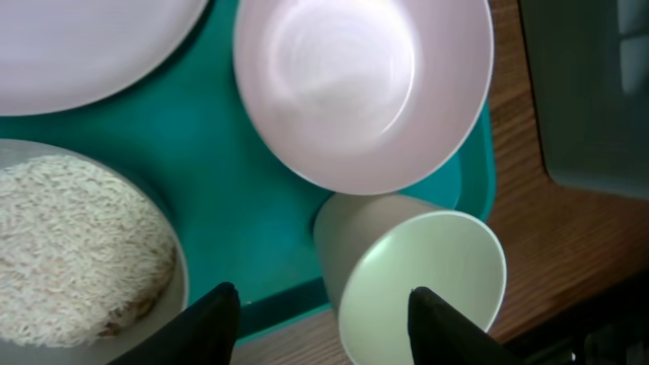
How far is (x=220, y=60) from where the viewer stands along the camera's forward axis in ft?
0.56

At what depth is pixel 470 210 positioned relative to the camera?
22.6 centimetres

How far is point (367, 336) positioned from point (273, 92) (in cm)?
12.1

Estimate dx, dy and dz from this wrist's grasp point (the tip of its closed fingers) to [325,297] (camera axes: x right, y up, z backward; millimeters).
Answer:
(1, -39, -116)

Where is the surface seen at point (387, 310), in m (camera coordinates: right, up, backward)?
(0.028, -0.058, -0.150)

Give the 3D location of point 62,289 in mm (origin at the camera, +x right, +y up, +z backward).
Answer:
(-137, -55, -170)

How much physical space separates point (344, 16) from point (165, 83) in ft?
0.32

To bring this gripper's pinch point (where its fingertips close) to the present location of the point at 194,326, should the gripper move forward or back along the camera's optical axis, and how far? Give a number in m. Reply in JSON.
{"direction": "back", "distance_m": 0.029}

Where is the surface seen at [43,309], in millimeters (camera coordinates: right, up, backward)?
(-145, -64, -167)

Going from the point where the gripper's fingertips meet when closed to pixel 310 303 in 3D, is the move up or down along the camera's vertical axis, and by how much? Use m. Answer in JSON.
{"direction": "down", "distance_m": 0.042}

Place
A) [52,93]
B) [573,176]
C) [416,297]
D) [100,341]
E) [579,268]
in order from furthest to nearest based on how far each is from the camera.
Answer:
[579,268] > [573,176] > [100,341] > [52,93] > [416,297]

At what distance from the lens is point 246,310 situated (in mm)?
205

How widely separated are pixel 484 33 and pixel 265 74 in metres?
0.10

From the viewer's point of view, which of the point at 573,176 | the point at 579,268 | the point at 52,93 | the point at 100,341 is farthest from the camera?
the point at 579,268

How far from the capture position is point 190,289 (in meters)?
0.20

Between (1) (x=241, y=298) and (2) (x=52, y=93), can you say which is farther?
(1) (x=241, y=298)

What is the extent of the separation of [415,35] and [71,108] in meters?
0.18

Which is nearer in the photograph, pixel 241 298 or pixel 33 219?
pixel 33 219

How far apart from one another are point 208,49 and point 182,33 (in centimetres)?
1.8

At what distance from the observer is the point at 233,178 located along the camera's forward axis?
187mm

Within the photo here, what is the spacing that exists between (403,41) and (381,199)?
8.8 cm

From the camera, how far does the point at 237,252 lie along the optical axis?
19.8cm

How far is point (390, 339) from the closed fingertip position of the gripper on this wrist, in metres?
0.07

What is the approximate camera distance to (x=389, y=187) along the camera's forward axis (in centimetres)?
16.9

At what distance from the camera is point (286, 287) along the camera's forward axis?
211 millimetres

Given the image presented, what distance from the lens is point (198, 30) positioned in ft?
0.54

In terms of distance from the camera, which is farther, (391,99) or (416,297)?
(391,99)
